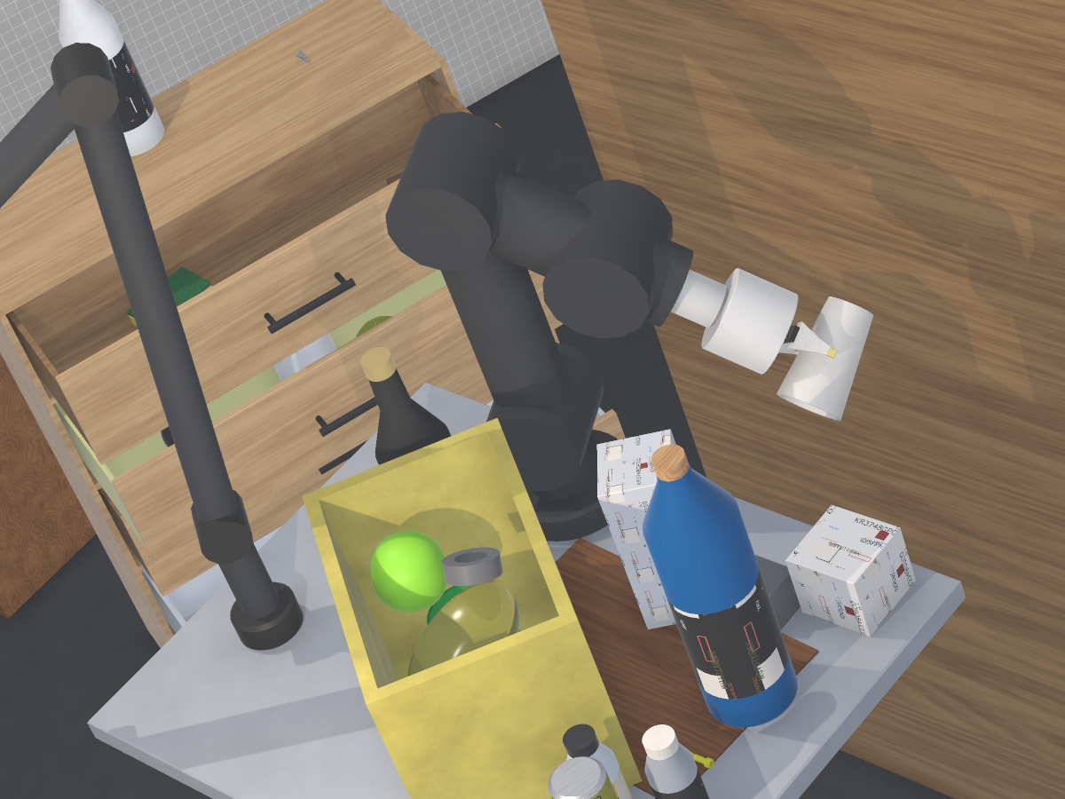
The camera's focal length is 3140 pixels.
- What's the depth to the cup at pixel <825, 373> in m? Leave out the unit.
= 2.95
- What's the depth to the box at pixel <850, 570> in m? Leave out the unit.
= 2.91
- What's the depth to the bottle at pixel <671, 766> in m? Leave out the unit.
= 2.76
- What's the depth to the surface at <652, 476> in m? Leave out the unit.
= 2.92
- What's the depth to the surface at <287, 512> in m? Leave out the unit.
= 4.26
